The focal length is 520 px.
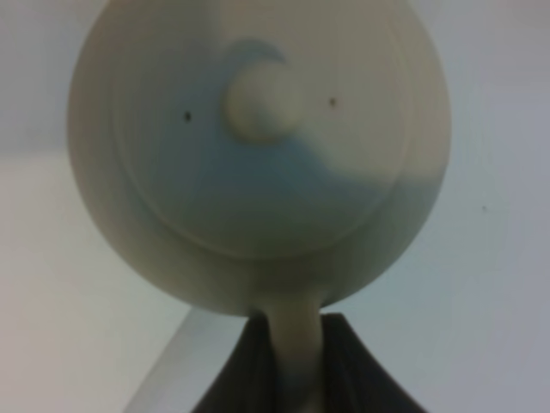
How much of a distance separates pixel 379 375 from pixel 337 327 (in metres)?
0.020

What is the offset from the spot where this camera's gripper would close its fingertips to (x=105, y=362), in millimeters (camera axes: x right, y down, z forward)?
(-129, 85, 269)

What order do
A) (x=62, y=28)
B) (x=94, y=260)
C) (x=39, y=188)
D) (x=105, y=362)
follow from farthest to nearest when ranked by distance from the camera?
(x=105, y=362) → (x=94, y=260) → (x=39, y=188) → (x=62, y=28)

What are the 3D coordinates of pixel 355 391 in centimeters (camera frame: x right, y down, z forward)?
(1.3, 3.0, 8.5)

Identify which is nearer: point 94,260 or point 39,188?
point 39,188

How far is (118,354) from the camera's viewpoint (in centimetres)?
39.4

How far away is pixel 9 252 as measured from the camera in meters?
0.234

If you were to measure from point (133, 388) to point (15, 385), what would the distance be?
0.143 metres

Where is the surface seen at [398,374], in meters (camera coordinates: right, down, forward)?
(0.087, 0.121, 0.380)

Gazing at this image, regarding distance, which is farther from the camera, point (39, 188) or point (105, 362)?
point (105, 362)

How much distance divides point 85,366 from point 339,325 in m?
0.315

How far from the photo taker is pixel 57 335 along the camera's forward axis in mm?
316

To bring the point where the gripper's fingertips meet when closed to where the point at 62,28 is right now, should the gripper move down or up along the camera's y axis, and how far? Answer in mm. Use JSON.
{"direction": "up", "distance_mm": 88}

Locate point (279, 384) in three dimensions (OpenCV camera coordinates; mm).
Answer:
(1, 35, 103)

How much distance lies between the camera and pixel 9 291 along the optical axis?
0.834 feet

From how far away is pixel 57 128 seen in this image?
0.201 metres

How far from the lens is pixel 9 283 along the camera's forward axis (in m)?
0.250

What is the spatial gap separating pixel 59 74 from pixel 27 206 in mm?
65

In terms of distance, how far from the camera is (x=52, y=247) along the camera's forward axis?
0.251m

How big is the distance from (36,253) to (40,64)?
104 mm

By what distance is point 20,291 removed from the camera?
26.0cm

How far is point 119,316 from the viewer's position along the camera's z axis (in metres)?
0.352

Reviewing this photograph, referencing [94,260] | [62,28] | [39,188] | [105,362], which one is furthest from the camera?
[105,362]

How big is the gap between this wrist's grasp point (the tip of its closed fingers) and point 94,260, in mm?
191

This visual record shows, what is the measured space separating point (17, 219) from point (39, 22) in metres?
0.092

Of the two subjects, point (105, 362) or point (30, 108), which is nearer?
point (30, 108)
